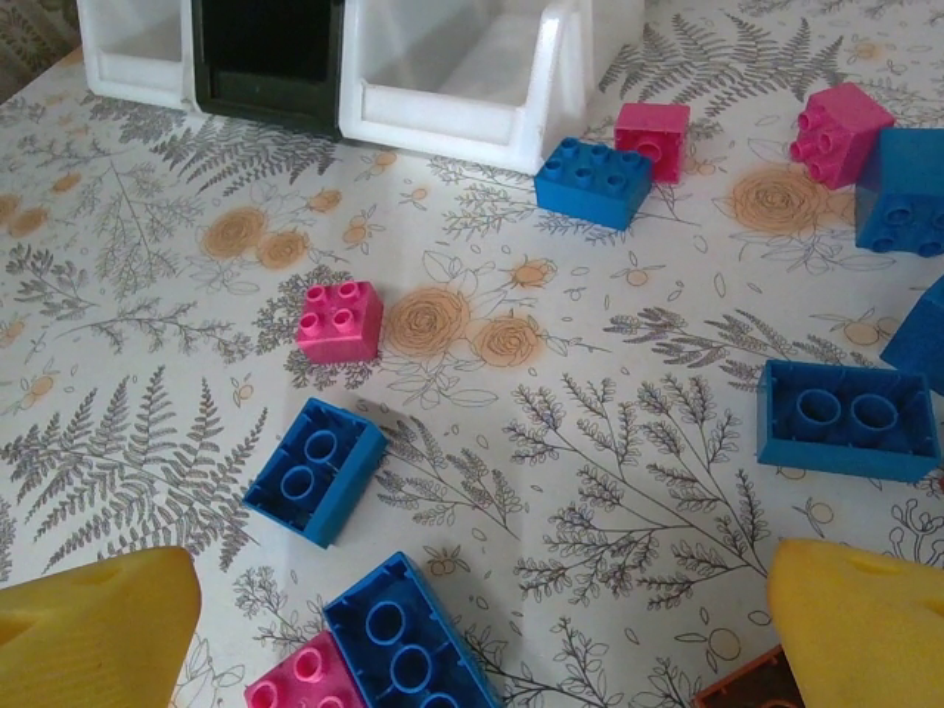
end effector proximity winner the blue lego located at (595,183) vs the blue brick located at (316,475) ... The blue brick
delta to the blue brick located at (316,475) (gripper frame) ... 0.06 m left; 0.06 m down; 0.11 m forward
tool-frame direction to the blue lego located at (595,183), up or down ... Up
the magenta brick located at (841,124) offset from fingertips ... 0.15 m right; 0.06 m up; 0.19 m forward
